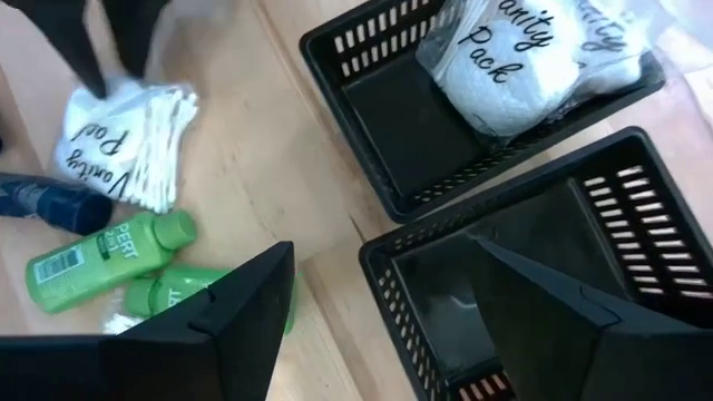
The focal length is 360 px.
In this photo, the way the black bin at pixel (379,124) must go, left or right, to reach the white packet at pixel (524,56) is right.
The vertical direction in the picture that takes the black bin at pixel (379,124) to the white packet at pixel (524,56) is up.
